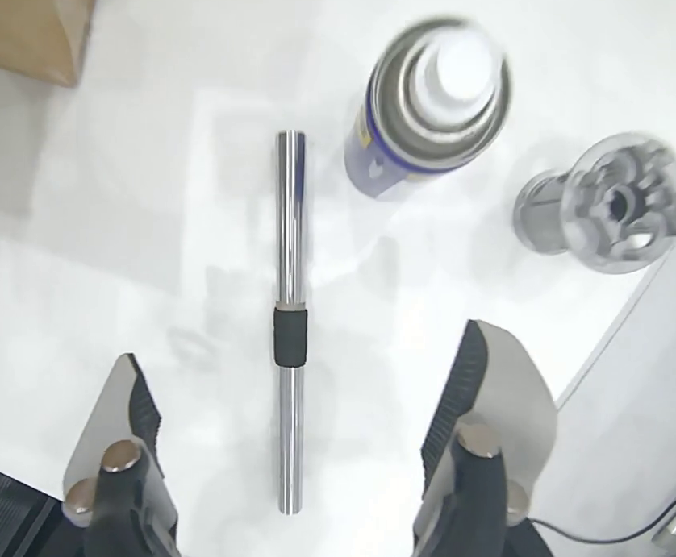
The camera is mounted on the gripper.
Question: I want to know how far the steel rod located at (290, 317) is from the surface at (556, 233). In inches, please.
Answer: 5.5

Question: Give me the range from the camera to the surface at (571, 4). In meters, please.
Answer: 0.221

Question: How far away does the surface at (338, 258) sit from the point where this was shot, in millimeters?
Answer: 230

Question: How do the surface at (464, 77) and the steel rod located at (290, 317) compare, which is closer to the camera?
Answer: surface at (464, 77)

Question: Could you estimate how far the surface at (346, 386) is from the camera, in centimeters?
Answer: 23.8

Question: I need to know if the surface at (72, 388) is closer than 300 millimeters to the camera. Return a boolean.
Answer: True

